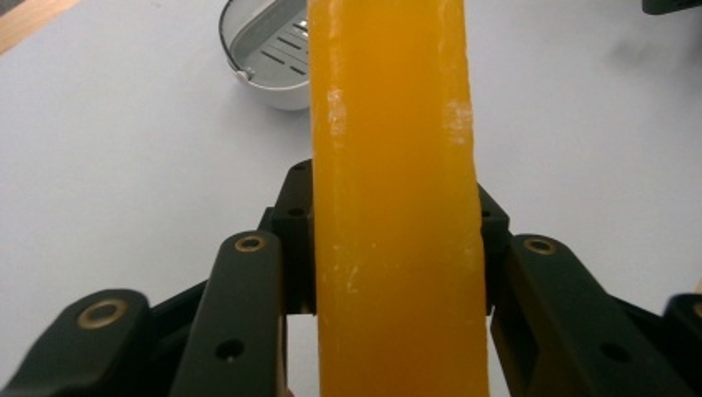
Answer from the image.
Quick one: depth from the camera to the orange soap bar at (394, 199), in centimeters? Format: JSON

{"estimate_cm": 7.4}

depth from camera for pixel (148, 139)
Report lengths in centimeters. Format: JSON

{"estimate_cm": 26.4}

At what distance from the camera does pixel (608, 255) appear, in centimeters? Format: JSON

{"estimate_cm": 24.4}

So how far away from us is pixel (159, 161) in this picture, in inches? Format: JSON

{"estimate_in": 10.2}

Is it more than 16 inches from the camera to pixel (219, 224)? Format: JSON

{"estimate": false}

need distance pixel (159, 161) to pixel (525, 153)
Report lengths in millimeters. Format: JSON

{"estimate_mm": 268}

